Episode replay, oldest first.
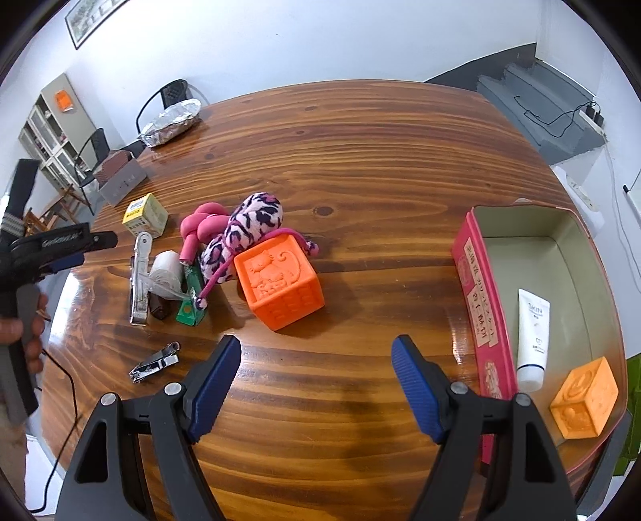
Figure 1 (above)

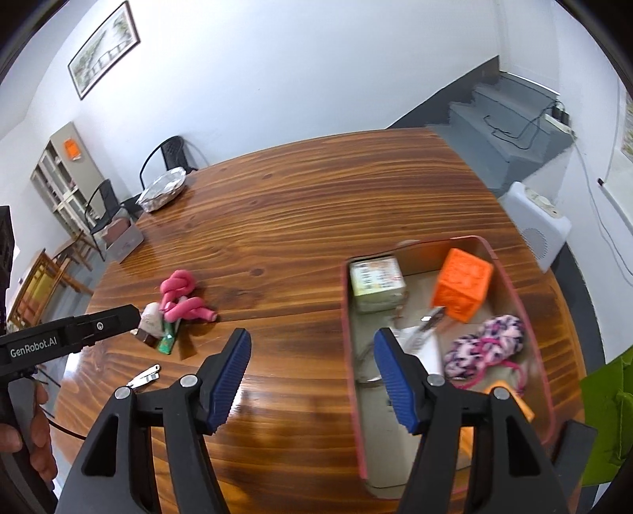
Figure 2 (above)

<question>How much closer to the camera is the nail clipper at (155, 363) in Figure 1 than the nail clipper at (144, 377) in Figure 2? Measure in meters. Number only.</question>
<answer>0.073</answer>
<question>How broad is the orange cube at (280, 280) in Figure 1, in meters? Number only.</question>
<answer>0.053</answer>
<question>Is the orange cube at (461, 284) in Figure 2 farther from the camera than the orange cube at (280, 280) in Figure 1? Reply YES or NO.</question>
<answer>YES</answer>
